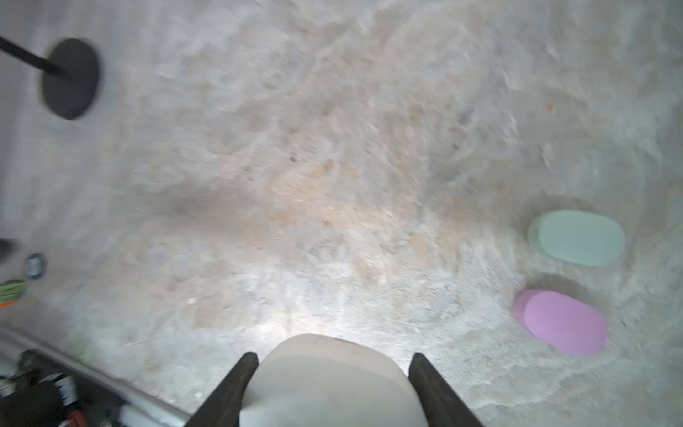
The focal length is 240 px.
**Question:** What is the distance between the camera and the mint case at column 578, row 237? Report lengths in cm. Round it. Answer in a sentence.
**Answer:** The mint case at column 578, row 237 appears at a camera distance of 20 centimetres.

**Question:** Which one is more in the foreground, the spot at pixel column 139, row 115 or the lilac case at column 561, row 322? Answer in a sentence.
**Answer:** Of the spot at pixel column 139, row 115 and the lilac case at column 561, row 322, the camera is closer to the lilac case at column 561, row 322.

**Question:** depth from camera for the spot at pixel column 293, row 89
Report lengths in cm. Round it. Answer in a sentence.
**Answer:** The image puts the spot at pixel column 293, row 89 at a depth of 30 centimetres.

**Question:** From where this photo was taken, how far away is the spot at pixel column 176, row 212? Report lengths in cm. Round it. Answer in a sentence.
**Answer:** Relative to the camera, the spot at pixel column 176, row 212 sits at a depth of 33 centimetres.

**Question:** is the spot at pixel column 224, row 115 closer than 20 centimetres to the camera
**Answer:** Nope.

**Question:** Is it the spot at pixel column 163, row 254 or the spot at pixel column 470, row 138 that's farther from the camera? Answer in a sentence.
**Answer:** Looking at the spot at pixel column 163, row 254 and the spot at pixel column 470, row 138, the one further back is the spot at pixel column 163, row 254.

**Question:** depth of the spot at pixel column 90, row 54
Report lengths in cm. Round it. Answer in a sentence.
**Answer:** The spot at pixel column 90, row 54 lies at roughly 37 centimetres from the camera.

